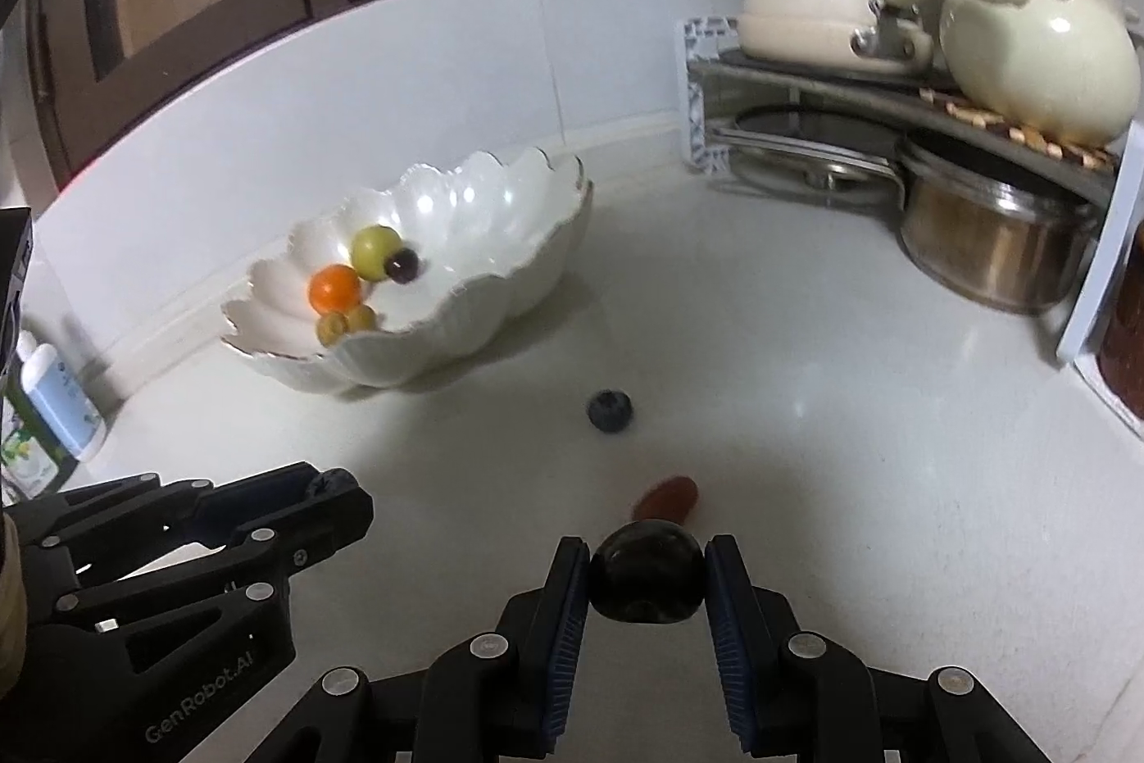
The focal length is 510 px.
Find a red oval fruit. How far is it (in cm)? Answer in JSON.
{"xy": [669, 501], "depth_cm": 20.2}
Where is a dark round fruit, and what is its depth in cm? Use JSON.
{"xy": [646, 574], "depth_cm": 11.1}
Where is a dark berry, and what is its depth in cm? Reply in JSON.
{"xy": [404, 264], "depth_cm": 35.4}
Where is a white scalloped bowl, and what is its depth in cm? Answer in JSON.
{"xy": [496, 234], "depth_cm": 39.1}
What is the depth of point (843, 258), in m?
0.35
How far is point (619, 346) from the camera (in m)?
0.30
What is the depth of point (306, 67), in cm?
28.9
